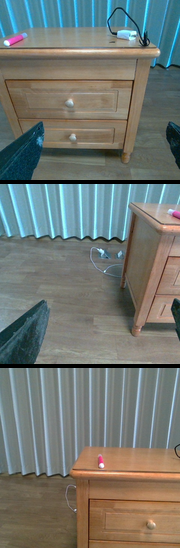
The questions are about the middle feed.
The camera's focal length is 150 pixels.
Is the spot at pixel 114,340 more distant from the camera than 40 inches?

No

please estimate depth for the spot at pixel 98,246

Approx. 64.7 inches

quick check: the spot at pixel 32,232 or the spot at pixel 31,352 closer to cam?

The spot at pixel 31,352

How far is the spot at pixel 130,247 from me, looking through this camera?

Approx. 31.8 inches

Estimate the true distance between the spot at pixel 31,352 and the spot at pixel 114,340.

Approx. 26.2 inches

